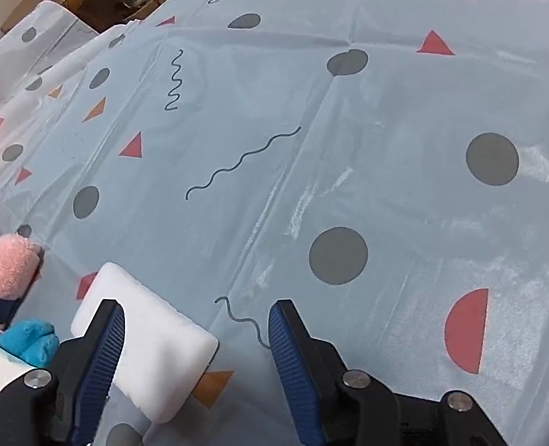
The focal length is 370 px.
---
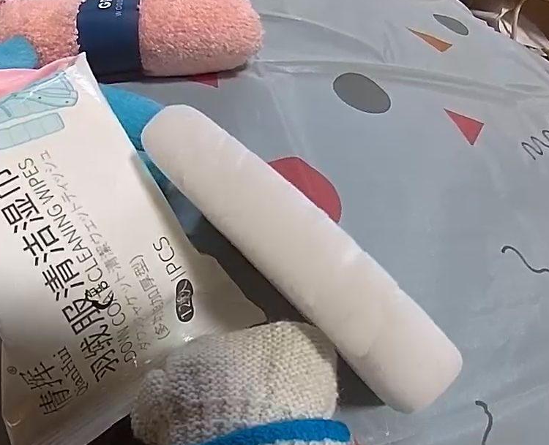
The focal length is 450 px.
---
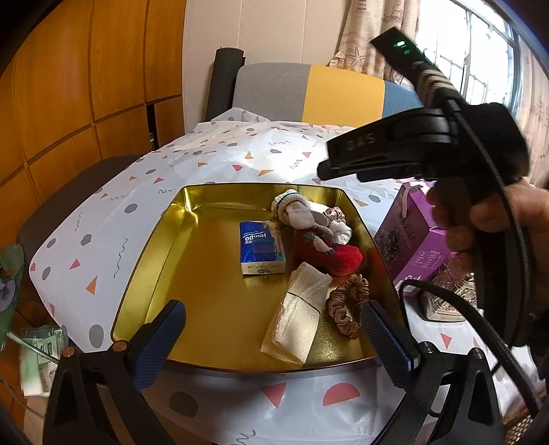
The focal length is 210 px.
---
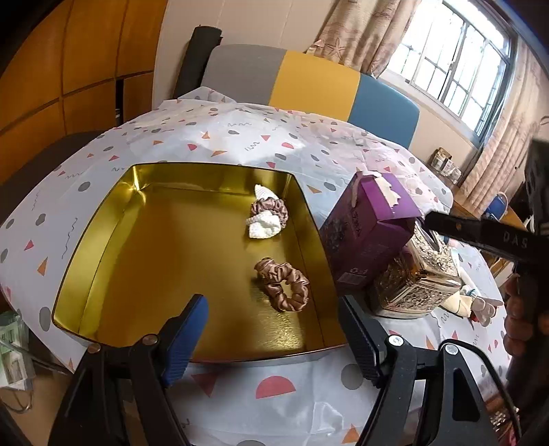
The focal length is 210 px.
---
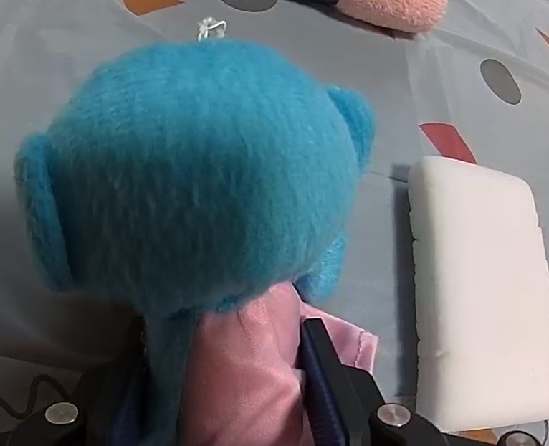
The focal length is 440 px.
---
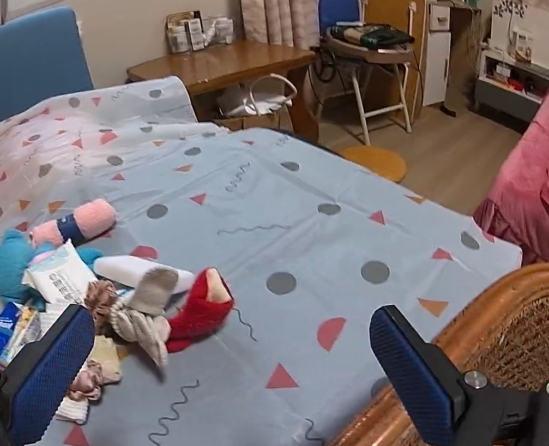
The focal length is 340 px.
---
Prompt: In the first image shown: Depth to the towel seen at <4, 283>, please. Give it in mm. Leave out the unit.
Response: 239

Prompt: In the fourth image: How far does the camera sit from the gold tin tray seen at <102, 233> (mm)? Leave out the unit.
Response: 212

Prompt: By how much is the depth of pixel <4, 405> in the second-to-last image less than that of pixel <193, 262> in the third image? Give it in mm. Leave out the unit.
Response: 176

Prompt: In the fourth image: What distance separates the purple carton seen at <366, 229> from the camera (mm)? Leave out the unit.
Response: 205

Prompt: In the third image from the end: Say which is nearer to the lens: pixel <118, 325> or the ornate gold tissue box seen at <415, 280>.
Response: pixel <118, 325>

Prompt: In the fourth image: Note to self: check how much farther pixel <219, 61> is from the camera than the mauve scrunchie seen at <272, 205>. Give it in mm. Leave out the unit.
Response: 471

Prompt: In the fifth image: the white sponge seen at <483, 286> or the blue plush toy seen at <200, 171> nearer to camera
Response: blue plush toy

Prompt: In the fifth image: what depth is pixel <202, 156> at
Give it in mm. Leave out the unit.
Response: 77

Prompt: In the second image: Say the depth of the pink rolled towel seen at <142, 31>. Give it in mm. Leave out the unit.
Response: 178

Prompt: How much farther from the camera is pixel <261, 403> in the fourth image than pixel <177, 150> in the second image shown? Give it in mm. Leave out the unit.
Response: 39

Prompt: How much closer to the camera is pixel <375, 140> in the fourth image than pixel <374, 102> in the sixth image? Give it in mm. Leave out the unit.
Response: 1081

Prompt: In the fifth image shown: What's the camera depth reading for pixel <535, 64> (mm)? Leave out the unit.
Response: 250

